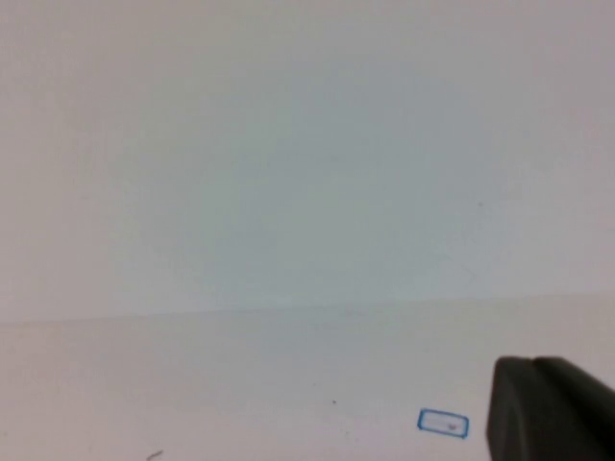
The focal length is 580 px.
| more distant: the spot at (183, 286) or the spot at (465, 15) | The spot at (183, 286) |
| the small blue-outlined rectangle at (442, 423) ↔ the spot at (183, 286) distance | 281 mm |
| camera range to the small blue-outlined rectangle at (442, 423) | 471 mm |
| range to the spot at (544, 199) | 549 mm |
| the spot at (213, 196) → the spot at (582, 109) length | 337 mm |
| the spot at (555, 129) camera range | 517 mm |
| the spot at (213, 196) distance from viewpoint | 545 mm |
